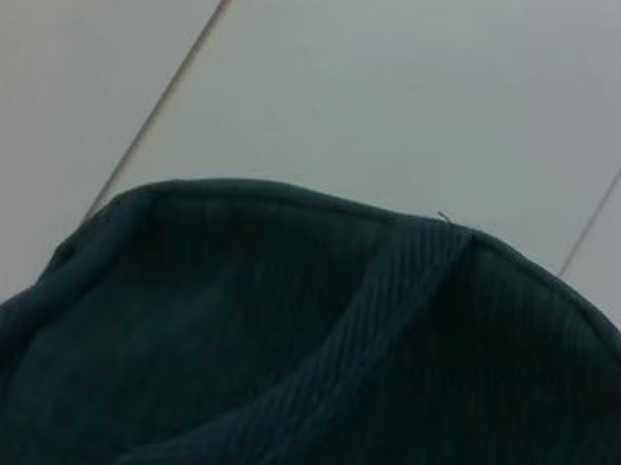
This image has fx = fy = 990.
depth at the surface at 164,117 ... 494mm
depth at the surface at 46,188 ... 466mm
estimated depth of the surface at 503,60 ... 632mm
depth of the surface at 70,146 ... 468mm
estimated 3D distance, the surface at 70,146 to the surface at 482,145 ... 287mm
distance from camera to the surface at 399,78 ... 582mm
